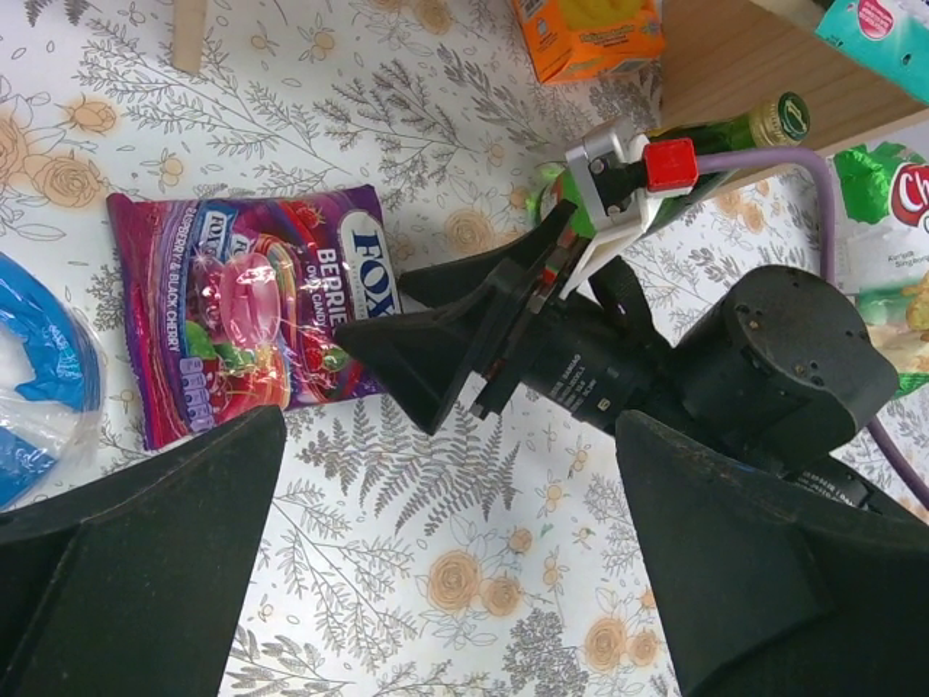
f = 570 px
Query: What's the distance between the gripper's fingertips and the green bottle seen at (778, 122)? In inches, please. Roughly is fine. Reply in plain English.
Result: The green bottle seen at (778, 122) is 10 inches away.
Query: How far is the magenta candy bag seen at (240, 286) from me, looking through this camera? In inches, please. Roughly is fine. Reply in plain English.
Result: I'd say 12 inches.
Query: does the gripper need to shift right to line up with the teal candy bag seen at (881, 35)
Result: Yes.
Query: Depth estimate for the teal candy bag seen at (881, 35), please. In inches, please. Roughly is fine. Reply in plain English.
Result: The camera is 10 inches from the teal candy bag seen at (881, 35).
Query: If the gripper were to line up with the magenta candy bag seen at (240, 286), would it shift left or right? Reply in plain English.
Result: I'm going with left.
